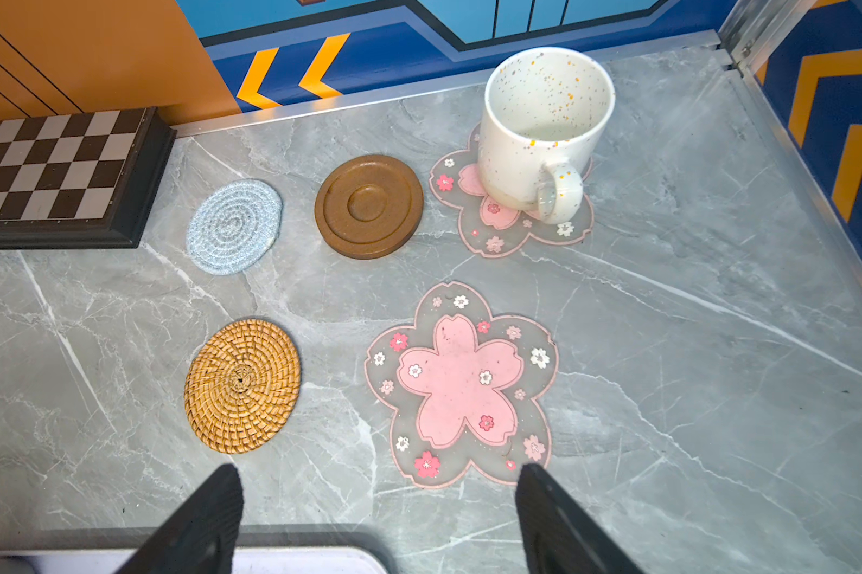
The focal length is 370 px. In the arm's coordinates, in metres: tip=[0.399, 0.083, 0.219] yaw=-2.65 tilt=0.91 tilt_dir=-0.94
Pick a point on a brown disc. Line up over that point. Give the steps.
Brown disc: pixel (366, 205)
Spot straight below the gripper: (428, 466)
Error right in the picture ≈ -0.050 m
Error up in the picture ≈ 0.221 m
Picture right, in the arm's axes = (cos(yaw), sin(yaw)) = (cos(-2.65), sin(-2.65)) = (-0.882, -0.472)
Picture up, in the arm's axes = (-sin(yaw), cos(yaw)) = (0.472, -0.882)
Move = error right × picture right + error up × picture up = -0.050 × (-0.882, -0.472) + 0.221 × (0.472, -0.882) = (0.148, -0.171) m
Goal = tip + move = (0.399, 0.083) + (0.148, -0.171) = (0.547, -0.088) m
Distance to move = √(0.148² + (-0.171)²) = 0.226 m
Lined up to begin with (within 0.02 m)? 0.226 ≥ 0.02, so no
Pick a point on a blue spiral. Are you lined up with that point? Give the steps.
Blue spiral: pixel (235, 225)
Spot straight below the gripper: (428, 466)
Error right in the picture ≈ -0.190 m
Error up in the picture ≈ 0.212 m
Picture right, in the arm's axes = (cos(yaw), sin(yaw)) = (cos(-2.65), sin(-2.65)) = (-0.882, -0.472)
Picture up, in the arm's axes = (-sin(yaw), cos(yaw)) = (0.472, -0.882)
Move = error right × picture right + error up × picture up = -0.190 × (-0.882, -0.472) + 0.212 × (0.472, -0.882) = (0.268, -0.097) m
Goal = tip + move = (0.399, 0.083) + (0.268, -0.097) = (0.667, -0.014) m
Distance to move = √(0.268² + (-0.097)²) = 0.285 m
Lined up (within 0.02 m)? 0.285 ≥ 0.02, so no
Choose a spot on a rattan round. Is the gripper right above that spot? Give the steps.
Rattan round: pixel (241, 388)
Spot straight below the gripper: (428, 466)
Error right in the picture ≈ -0.159 m
Error up in the picture ≈ 0.057 m
Picture right, in the arm's axes = (cos(yaw), sin(yaw)) = (cos(-2.65), sin(-2.65)) = (-0.882, -0.472)
Picture up, in the arm's axes = (-sin(yaw), cos(yaw)) = (0.472, -0.882)
Move = error right × picture right + error up × picture up = -0.159 × (-0.882, -0.472) + 0.057 × (0.472, -0.882) = (0.167, 0.025) m
Goal = tip + move = (0.399, 0.083) + (0.167, 0.025) = (0.566, 0.108) m
Distance to move = √(0.167² + 0.025²) = 0.169 m
Lined up (within 0.02 m)? 0.169 ≥ 0.02, so no
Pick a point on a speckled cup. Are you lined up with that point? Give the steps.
Speckled cup: pixel (544, 128)
Spot straight below the gripper: (428, 466)
Error right in the picture ≈ 0.123 m
Error up in the picture ≈ 0.269 m
Picture right, in the arm's axes = (cos(yaw), sin(yaw)) = (cos(-2.65), sin(-2.65)) = (-0.882, -0.472)
Picture up, in the arm's axes = (-sin(yaw), cos(yaw)) = (0.472, -0.882)
Move = error right × picture right + error up × picture up = 0.123 × (-0.882, -0.472) + 0.269 × (0.472, -0.882) = (0.018, -0.295) m
Goal = tip + move = (0.399, 0.083) + (0.018, -0.295) = (0.417, -0.212) m
Distance to move = √(0.018² + (-0.295)²) = 0.296 m
Lined up (within 0.02 m)? 0.296 ≥ 0.02, so no
